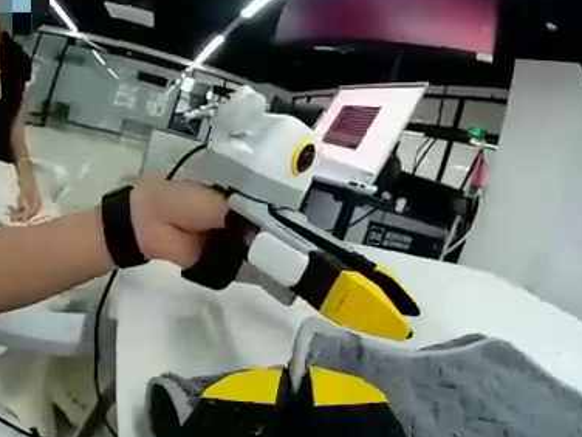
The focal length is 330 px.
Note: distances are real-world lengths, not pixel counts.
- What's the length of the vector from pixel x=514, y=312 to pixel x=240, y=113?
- 2.3 feet
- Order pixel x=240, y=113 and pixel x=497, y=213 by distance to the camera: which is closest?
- pixel x=240, y=113
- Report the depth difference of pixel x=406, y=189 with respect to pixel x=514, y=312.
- 8.6 feet
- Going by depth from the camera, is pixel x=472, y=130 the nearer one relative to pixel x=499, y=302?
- nope
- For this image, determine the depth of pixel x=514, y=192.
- 7.7 feet
